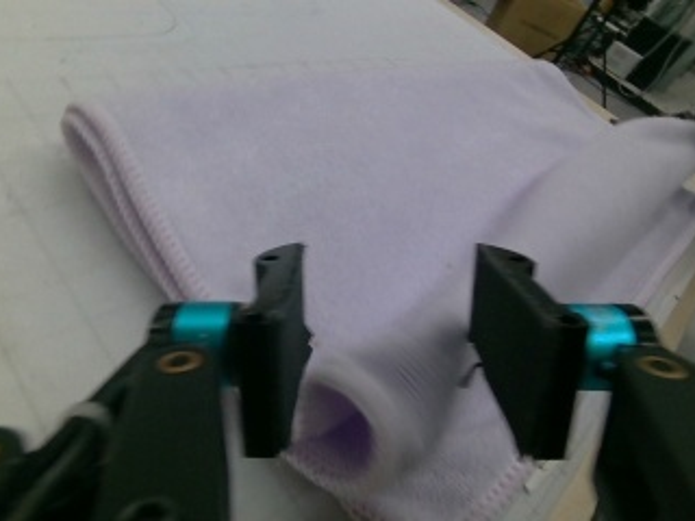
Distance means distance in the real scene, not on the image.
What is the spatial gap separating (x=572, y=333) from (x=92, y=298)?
0.13 metres

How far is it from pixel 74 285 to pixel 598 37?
3.30m

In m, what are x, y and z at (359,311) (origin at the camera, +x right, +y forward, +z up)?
(0.004, 0.167, -0.018)

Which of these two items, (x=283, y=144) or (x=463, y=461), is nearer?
(x=463, y=461)

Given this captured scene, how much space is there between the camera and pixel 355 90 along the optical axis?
10.32 inches

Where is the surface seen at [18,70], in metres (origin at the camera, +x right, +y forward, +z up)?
(-0.137, 0.193, 0.079)

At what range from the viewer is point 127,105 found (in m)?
0.18

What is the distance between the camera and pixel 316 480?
99 mm

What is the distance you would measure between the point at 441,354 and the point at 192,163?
120mm

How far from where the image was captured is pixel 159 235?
135 mm

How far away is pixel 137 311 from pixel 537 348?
11.2 cm

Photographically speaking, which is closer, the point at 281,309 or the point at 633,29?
the point at 281,309

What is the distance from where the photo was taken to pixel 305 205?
193 millimetres

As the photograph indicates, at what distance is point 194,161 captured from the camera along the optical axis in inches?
7.18

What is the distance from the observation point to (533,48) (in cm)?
261.7

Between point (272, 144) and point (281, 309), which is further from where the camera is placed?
point (272, 144)

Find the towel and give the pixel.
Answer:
(361, 420)

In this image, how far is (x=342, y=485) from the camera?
0.317 ft
